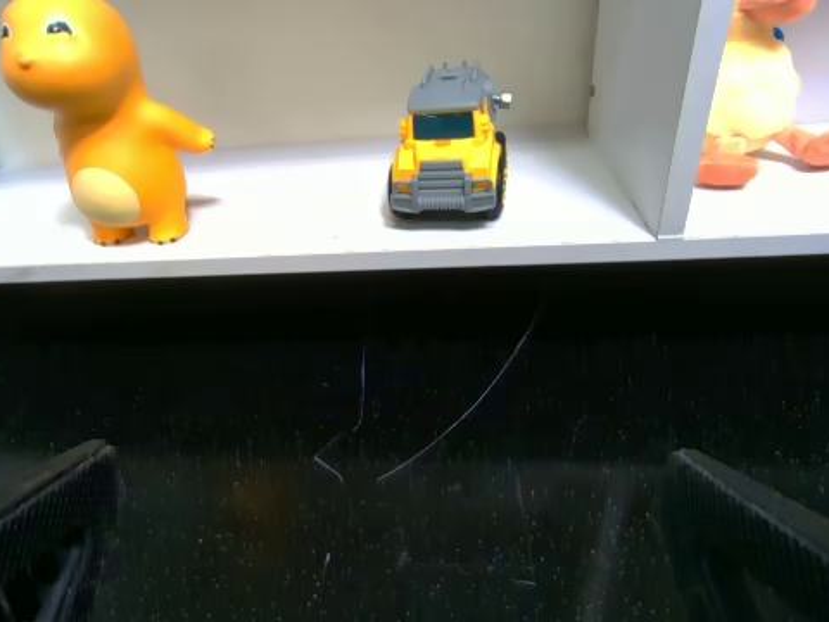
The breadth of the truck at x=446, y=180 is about 56 mm.
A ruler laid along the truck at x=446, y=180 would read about 82 mm.
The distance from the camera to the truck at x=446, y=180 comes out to 287 mm.
